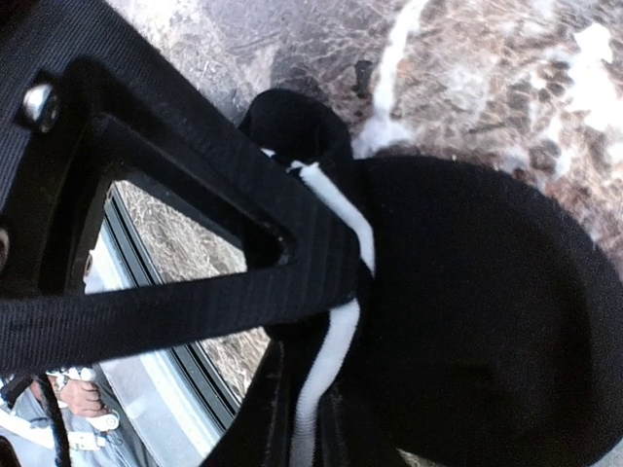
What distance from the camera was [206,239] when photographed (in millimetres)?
124

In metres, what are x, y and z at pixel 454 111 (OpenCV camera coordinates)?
(0.028, -0.023, 0.055)

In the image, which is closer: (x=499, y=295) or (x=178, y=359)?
(x=499, y=295)

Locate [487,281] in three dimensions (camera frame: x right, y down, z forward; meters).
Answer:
(0.036, 0.009, 0.057)

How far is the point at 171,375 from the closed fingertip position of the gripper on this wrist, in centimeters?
15.5

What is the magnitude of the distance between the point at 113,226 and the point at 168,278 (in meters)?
0.089

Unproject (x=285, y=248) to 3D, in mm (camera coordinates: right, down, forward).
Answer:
(-3, 3, 63)

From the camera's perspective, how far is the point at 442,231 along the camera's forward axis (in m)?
0.062

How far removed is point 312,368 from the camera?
0.209ft

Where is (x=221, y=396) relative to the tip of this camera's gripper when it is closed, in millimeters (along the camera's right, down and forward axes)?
(-43, 55, 77)

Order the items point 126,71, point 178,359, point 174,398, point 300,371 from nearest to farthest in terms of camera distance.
1. point 126,71
2. point 300,371
3. point 178,359
4. point 174,398

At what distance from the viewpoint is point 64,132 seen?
4.5cm

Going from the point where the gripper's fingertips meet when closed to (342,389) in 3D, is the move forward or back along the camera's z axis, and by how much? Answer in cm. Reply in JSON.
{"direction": "back", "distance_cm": 2.4}

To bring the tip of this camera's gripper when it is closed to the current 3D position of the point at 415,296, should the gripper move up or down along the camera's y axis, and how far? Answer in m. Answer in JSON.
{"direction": "up", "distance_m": 0.017}

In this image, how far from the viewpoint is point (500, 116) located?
0.049m

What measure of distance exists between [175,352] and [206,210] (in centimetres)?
14.9

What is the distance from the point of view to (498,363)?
5.7 cm

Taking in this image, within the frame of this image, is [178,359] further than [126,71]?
Yes

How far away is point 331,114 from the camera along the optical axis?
0.072 m

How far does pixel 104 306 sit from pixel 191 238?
0.310 feet

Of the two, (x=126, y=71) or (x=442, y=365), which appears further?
(x=442, y=365)

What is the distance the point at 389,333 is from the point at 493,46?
6.4 centimetres

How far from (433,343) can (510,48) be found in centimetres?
6.1

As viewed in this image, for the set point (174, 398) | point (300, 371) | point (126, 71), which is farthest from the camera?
point (174, 398)

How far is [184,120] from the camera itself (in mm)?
51

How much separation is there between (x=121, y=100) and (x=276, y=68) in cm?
4.6

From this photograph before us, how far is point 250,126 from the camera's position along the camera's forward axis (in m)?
0.084
